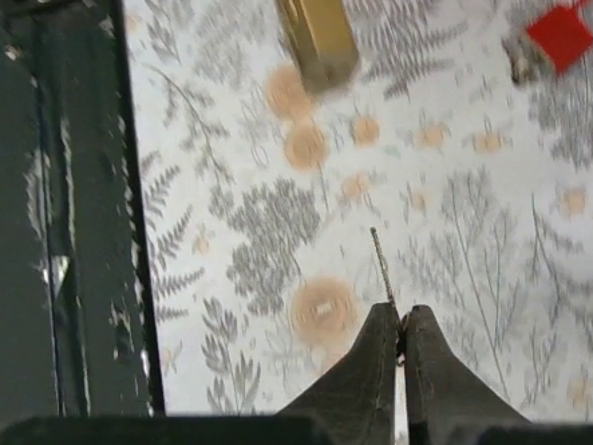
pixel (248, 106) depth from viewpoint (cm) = 39.9
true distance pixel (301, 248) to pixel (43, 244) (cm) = 17.8
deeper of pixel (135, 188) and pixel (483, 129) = pixel (135, 188)
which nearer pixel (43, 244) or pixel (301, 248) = pixel (301, 248)
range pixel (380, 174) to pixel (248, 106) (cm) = 10.3
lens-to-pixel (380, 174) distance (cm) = 35.8
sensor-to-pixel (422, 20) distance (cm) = 37.2
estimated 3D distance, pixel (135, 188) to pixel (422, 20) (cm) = 22.0
